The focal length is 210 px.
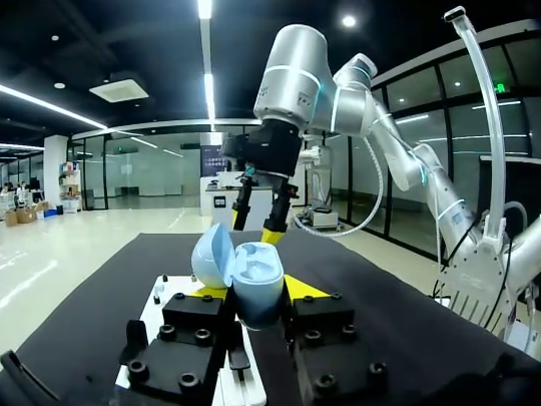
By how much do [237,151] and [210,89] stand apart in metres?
3.650

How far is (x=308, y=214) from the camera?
127.98 inches

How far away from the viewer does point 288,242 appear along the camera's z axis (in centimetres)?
68.4

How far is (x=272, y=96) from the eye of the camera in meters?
0.280

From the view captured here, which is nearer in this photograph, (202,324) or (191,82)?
(202,324)

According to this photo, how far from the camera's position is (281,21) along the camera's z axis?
1794 mm

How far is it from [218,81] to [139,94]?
154.6 cm

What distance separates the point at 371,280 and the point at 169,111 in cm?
516.1

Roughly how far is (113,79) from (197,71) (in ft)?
4.955

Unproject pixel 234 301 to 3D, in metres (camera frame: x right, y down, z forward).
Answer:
(-0.018, 0.050, 0.099)

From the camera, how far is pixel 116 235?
8.444 ft

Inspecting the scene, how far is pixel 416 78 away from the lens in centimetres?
205.9

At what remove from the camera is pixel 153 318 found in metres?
0.255

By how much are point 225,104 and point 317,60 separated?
4553 millimetres

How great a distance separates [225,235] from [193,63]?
3.484m

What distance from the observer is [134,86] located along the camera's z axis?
2658 millimetres

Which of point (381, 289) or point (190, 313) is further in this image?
point (381, 289)

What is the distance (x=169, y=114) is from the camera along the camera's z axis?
4.371 meters

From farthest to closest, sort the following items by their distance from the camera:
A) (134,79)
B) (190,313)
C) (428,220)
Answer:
(134,79) > (428,220) > (190,313)

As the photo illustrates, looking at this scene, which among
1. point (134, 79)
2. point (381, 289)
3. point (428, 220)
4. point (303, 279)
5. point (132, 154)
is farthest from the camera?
point (132, 154)

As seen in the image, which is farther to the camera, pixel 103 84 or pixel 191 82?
pixel 191 82

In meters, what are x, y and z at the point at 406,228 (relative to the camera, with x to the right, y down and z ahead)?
(1.851, 0.350, 2.437)

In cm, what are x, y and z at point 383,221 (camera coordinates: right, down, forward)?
(170.6, 28.0, 286.8)
